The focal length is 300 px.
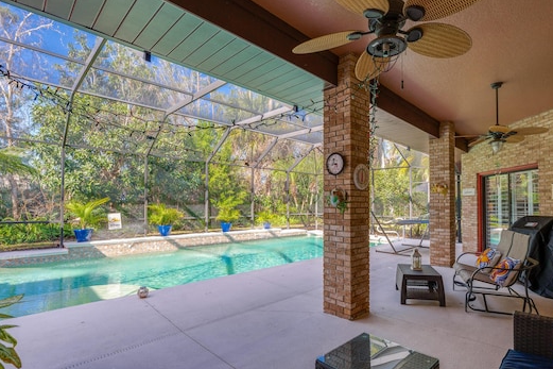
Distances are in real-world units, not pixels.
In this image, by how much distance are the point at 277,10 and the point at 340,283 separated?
288cm

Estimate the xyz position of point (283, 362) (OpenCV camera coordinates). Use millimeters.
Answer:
(71, 1437, 2538)

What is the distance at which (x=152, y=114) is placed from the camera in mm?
8357

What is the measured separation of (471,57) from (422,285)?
122 inches

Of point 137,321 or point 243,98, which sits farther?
point 243,98

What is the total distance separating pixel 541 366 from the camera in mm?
1750

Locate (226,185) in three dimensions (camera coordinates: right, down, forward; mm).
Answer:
(-1809, 14, 11411)

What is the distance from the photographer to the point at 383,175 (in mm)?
12968

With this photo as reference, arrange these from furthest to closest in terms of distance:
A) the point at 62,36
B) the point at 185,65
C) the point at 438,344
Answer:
the point at 62,36 > the point at 185,65 > the point at 438,344

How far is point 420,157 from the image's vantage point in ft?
36.8

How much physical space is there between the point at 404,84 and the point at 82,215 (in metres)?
8.43

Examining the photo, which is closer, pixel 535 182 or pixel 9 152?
pixel 535 182

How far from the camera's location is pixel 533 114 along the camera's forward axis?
5699mm

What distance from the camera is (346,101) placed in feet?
11.3

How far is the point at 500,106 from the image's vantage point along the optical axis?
206 inches

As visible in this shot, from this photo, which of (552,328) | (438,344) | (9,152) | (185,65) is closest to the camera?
(552,328)

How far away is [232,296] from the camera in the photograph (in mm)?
4208

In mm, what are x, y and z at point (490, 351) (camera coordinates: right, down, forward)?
(1903, 1470, 2634)

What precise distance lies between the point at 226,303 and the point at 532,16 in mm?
4409

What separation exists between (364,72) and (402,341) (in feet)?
8.09

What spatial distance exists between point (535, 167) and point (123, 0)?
7497 millimetres

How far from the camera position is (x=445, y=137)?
613cm

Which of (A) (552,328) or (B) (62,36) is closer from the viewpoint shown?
(A) (552,328)
